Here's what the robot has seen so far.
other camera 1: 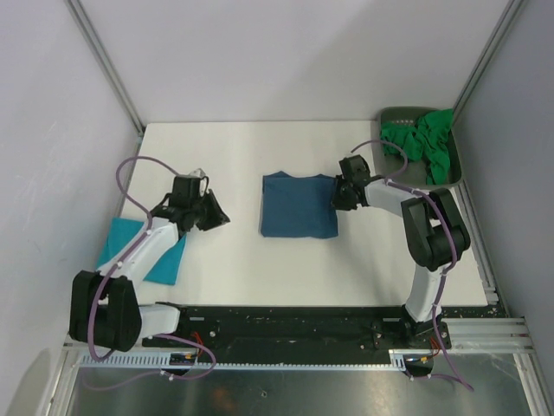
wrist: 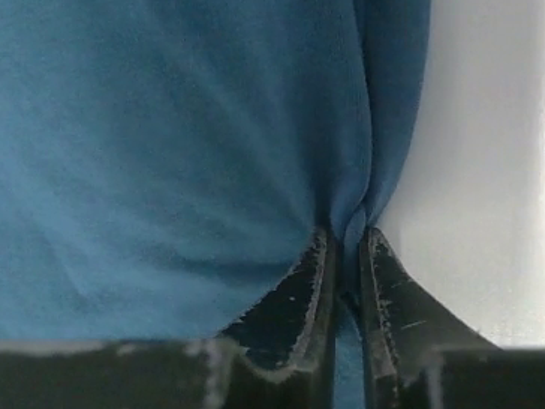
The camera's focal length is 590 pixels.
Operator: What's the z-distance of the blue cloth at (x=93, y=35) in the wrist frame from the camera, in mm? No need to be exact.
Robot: Around 147 millimeters.
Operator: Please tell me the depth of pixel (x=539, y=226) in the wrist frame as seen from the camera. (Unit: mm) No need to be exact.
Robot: Around 128 millimeters.
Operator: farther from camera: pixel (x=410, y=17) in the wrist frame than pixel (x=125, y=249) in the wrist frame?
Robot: No.
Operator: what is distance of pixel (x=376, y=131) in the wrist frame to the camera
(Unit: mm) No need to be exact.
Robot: Around 132 millimeters.
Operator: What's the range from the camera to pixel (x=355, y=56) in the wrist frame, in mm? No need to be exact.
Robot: Around 125 millimeters.
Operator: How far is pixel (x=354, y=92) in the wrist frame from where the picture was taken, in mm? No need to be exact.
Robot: Around 128 millimeters.
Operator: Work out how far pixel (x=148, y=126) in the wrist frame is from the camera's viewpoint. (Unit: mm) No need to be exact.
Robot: Around 152 millimeters.
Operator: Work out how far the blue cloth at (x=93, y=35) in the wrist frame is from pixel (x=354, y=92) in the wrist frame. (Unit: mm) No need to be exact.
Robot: Around 66 millimeters.
